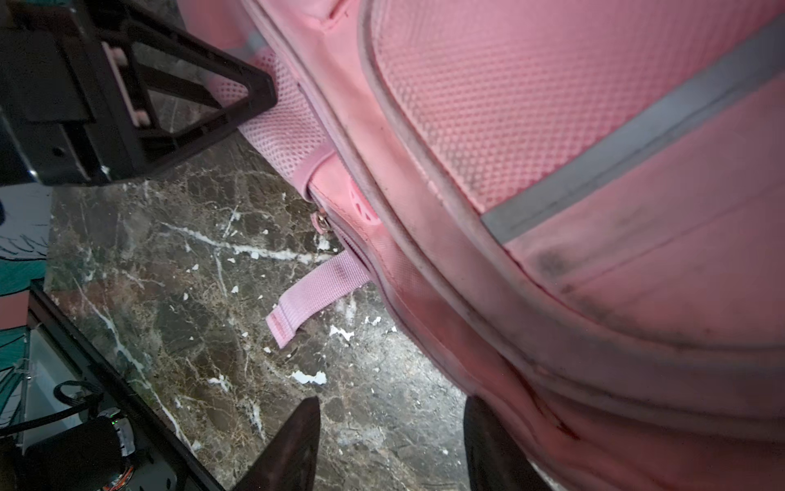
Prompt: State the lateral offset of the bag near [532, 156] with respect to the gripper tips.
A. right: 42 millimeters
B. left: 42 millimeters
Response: A

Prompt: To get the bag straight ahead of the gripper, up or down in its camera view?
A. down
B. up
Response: B

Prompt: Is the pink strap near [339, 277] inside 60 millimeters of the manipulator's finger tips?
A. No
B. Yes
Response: A

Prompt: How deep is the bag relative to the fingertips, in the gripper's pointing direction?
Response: 20 millimeters

